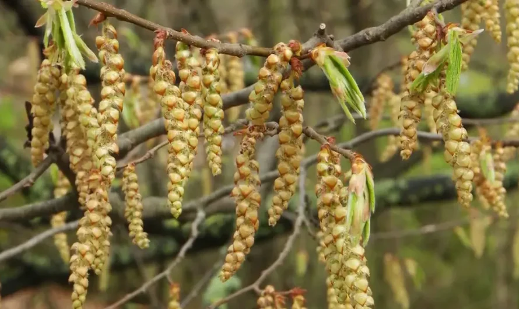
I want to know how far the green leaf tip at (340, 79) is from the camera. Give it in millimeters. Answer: about 269 millimeters
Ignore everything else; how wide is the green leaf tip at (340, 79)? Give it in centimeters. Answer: about 0.7 centimeters
